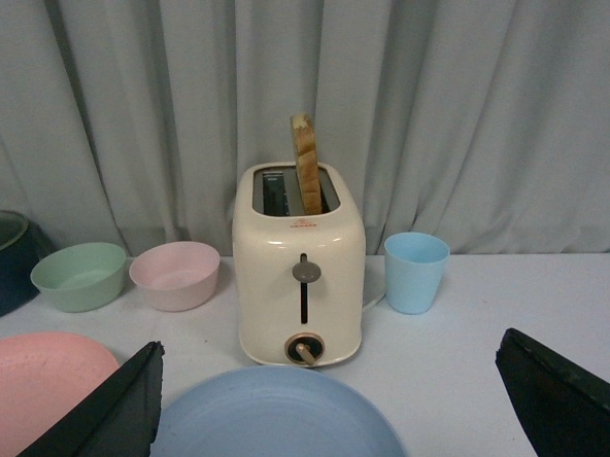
Input: sideways + vertical offset from gripper axis to the blue plate located at column 276, row 437
Round it. Say it as you would aloud.
Output: left one centimetre, then down twenty-five centimetres
